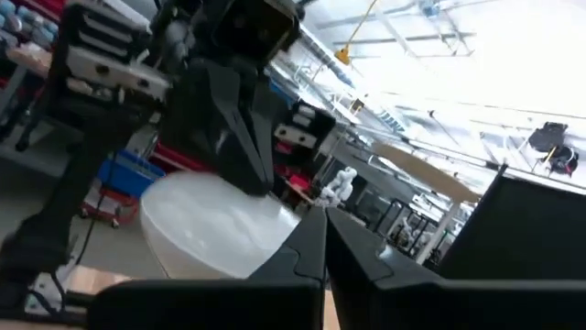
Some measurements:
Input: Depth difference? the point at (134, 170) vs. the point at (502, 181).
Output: 4.5 ft.
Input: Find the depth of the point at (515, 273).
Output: 3.3 ft.
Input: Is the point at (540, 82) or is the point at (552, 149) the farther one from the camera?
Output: The point at (552, 149).
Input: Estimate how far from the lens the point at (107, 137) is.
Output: 1.5 ft.
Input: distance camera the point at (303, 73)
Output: 15.5 ft.
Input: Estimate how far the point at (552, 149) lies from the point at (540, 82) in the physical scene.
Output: 3.1 ft.
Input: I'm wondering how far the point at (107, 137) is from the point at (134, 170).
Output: 7.8 ft.
